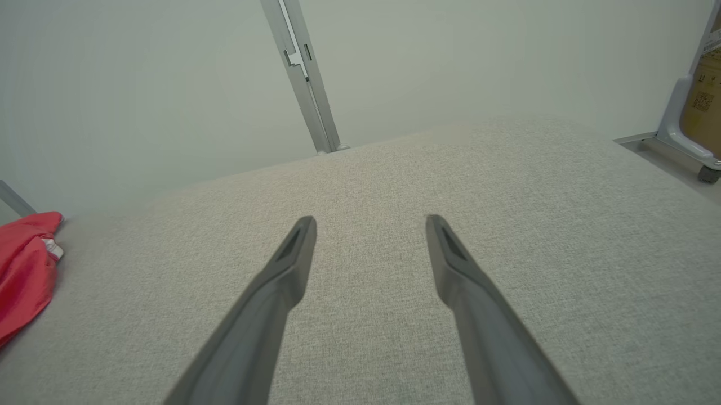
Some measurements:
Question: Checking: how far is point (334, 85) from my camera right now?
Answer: 25.2 inches

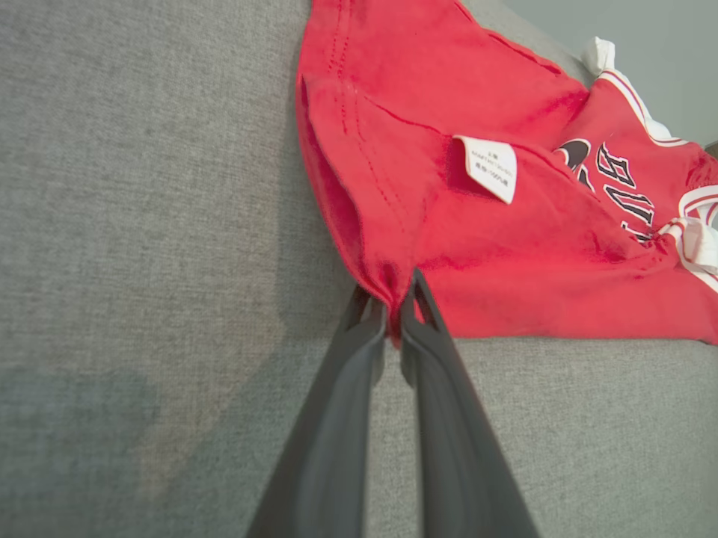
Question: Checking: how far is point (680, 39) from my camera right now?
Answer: 22.8 inches

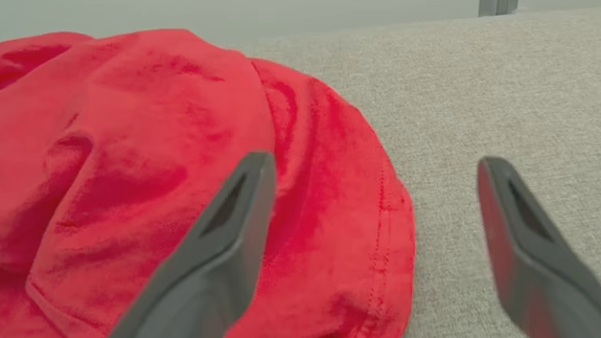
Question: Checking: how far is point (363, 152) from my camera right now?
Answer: 10.4 inches

